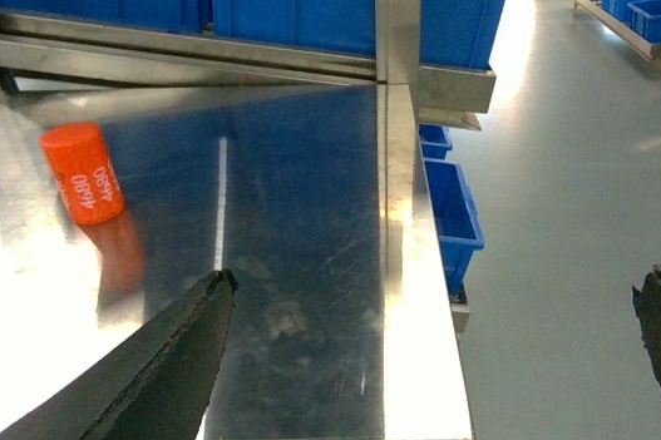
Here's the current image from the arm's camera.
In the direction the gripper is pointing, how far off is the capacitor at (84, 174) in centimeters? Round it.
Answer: 30 centimeters
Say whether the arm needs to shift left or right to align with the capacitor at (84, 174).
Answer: Left
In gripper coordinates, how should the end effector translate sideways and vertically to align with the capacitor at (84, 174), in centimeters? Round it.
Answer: Left by 28 centimeters, down by 15 centimeters
